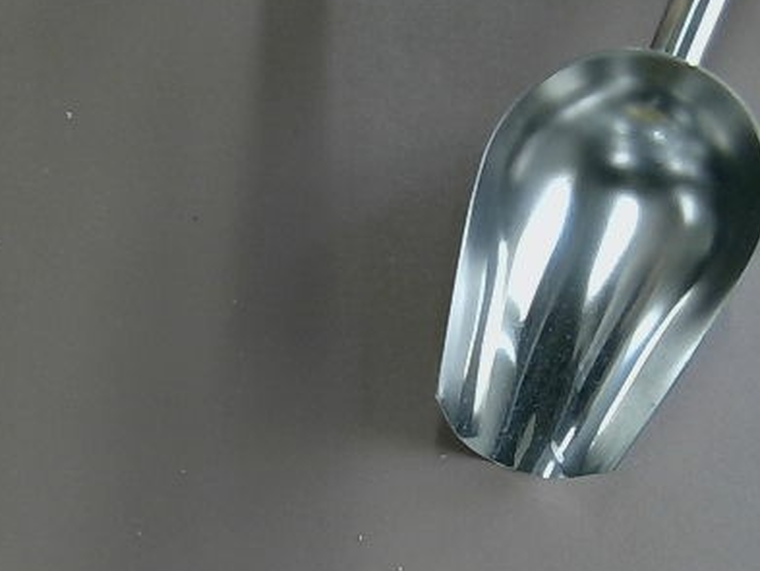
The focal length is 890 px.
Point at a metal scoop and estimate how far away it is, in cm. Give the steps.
Location: (617, 206)
Edge pixels: (481, 172), (750, 249)
Apparent span = √((750 - 481)² + (249 - 172)²) = 280 px
Physical span ≈ 9.5 cm
Depth = focal length · physical span / apparent span = 890 · 9.5 / 280 = 30.2 cm
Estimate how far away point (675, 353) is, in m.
0.310
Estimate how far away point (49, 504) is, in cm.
34.1
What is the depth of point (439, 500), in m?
0.336
